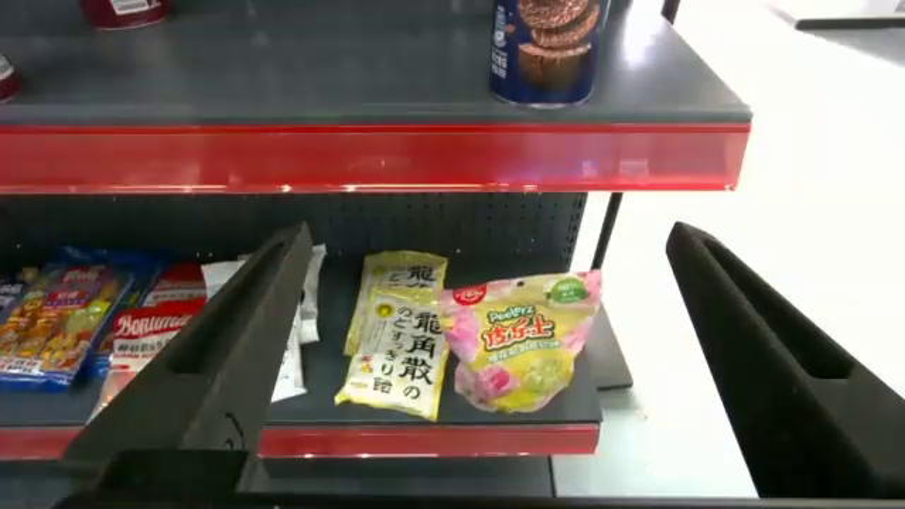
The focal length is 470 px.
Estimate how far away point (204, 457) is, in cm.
6.5
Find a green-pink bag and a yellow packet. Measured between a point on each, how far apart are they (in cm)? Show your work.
Green-pink bag: pixel (526, 340), depth ~ 53.3 cm
Yellow packet: pixel (396, 332), depth ~ 65.4 cm
Gap across the image ~ 16.3 cm
Depth gap = 65.4 - 53.3 = 12.1 cm
Straight-line distance = sqrt(gap across the image**2 + depth gap**2) = sqrt(16.3**2 + 12.1**2) = 20.3 cm
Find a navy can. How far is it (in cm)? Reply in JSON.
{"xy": [549, 51], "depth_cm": 25.5}
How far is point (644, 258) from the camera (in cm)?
162.4
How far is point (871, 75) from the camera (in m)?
2.543
